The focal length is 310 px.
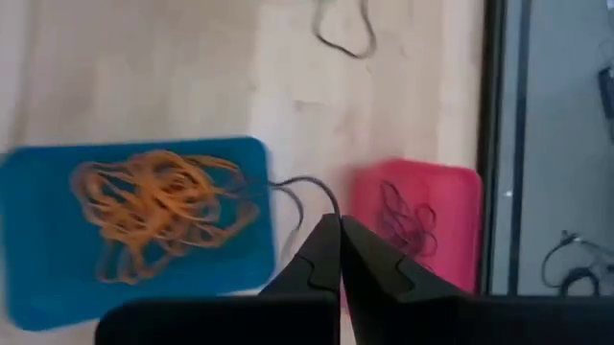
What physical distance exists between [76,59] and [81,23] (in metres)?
0.033

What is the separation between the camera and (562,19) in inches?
18.37

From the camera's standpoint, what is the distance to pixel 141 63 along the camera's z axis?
0.941 feet

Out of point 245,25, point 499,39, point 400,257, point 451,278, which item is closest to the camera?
point 400,257

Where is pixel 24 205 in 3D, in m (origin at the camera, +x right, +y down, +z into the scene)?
(-0.205, 0.023, 0.223)

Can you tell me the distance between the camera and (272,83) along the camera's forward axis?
1.074ft

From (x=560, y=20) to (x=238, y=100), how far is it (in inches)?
19.70

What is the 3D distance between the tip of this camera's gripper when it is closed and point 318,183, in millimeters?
235

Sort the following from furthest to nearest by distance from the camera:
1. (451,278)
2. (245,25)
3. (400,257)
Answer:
1. (451,278)
2. (245,25)
3. (400,257)

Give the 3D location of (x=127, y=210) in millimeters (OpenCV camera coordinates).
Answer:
(-152, 31, 259)

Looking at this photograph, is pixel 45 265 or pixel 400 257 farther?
pixel 45 265

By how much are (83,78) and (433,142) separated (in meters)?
0.379

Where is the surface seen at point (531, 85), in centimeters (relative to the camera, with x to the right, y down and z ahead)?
(32.0, -12.6, 44.3)

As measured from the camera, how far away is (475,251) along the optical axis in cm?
33.0

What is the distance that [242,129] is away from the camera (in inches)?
12.48

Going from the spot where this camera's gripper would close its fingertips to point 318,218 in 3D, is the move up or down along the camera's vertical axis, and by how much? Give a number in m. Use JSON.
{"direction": "down", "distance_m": 0.032}

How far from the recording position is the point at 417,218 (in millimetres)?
384

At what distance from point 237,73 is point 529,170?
1.384 ft

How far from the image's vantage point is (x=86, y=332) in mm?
273

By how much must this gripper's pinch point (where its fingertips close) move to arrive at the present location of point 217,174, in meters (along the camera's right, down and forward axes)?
(-0.097, -0.017, 0.185)

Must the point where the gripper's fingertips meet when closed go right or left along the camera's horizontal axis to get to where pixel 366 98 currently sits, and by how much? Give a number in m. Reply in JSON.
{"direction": "right", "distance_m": 0.058}

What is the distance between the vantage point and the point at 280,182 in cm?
33.0

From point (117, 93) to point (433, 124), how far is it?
35.0cm

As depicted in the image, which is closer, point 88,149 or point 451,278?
point 88,149

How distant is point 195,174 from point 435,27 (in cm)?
34.4

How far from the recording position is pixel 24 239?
0.222 meters

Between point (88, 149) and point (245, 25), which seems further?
point (245, 25)
